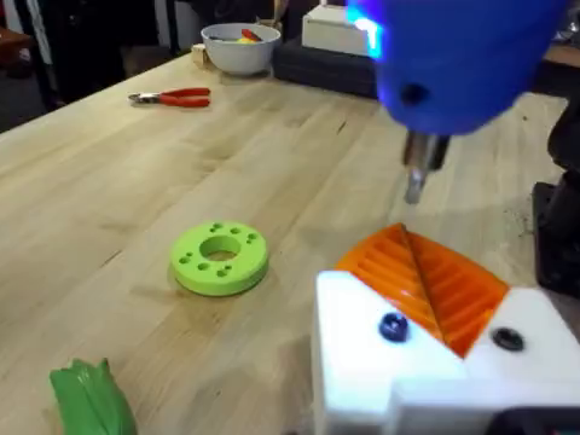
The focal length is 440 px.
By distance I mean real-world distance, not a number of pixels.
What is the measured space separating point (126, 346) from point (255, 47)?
2.045 ft

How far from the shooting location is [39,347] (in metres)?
0.338

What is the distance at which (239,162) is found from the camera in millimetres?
585

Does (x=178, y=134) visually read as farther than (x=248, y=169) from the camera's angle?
Yes

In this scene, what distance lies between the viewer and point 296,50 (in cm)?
82.1

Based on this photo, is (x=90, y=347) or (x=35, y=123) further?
(x=35, y=123)

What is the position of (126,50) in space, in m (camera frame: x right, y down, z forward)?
(-0.941, -0.962, 2.554)

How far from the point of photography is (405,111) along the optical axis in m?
0.104

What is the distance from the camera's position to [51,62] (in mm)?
2580

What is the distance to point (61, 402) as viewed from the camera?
0.274 m

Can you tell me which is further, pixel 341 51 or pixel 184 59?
pixel 184 59

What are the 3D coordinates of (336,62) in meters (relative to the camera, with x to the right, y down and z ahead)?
(0.083, -0.276, 0.786)

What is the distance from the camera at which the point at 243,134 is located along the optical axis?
655mm

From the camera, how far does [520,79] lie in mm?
94

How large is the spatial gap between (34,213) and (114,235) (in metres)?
0.102

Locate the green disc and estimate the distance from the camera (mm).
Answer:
[218, 256], 424 mm

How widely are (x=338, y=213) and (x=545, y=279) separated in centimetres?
21.5

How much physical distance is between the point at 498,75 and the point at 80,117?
70.2 centimetres

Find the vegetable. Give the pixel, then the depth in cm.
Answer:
[92,393], 27.4 cm
